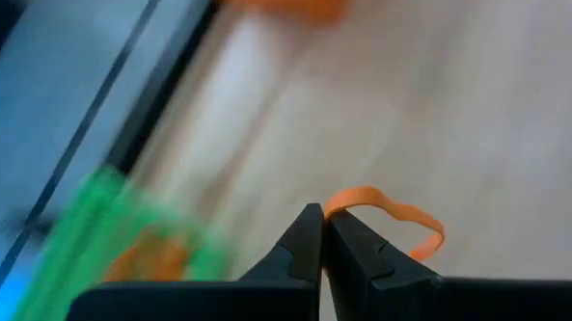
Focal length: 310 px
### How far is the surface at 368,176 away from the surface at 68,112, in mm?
~1896 mm

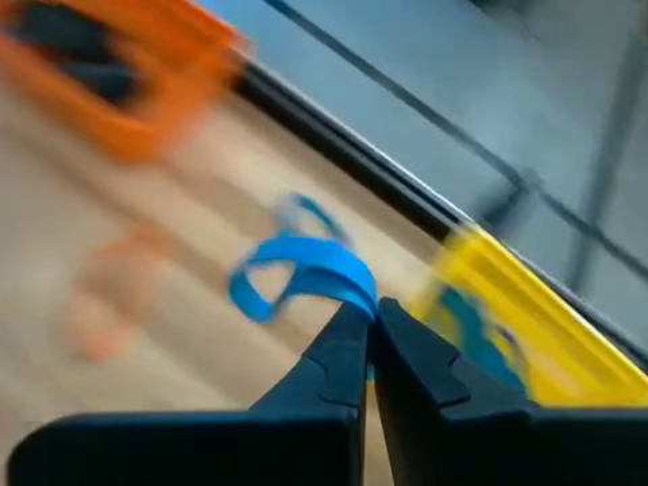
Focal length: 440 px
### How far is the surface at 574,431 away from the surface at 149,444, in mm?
~33 mm

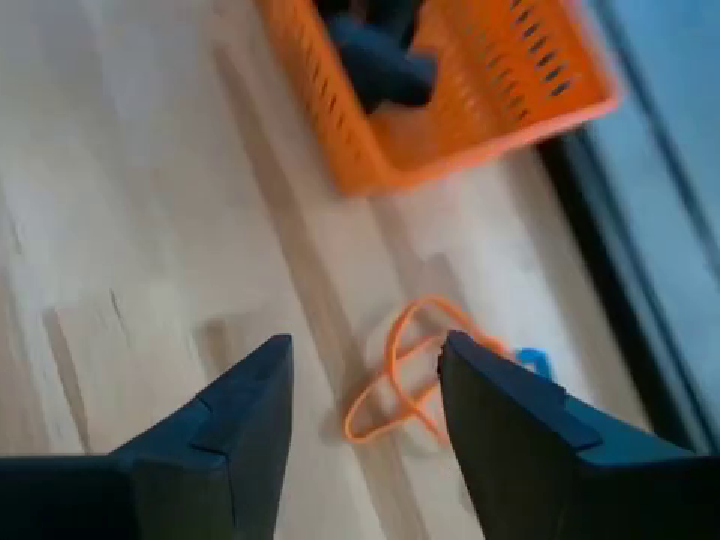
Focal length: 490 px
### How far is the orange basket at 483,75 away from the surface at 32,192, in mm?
~201 mm

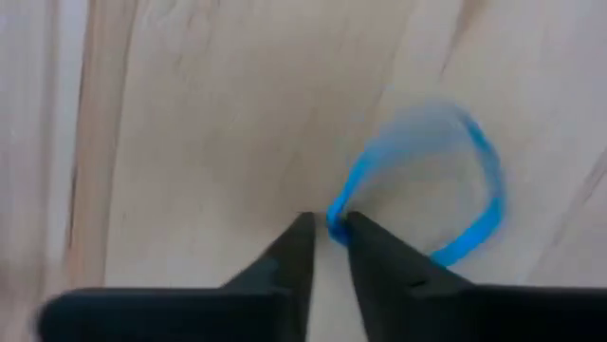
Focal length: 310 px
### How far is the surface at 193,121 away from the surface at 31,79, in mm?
~46 mm

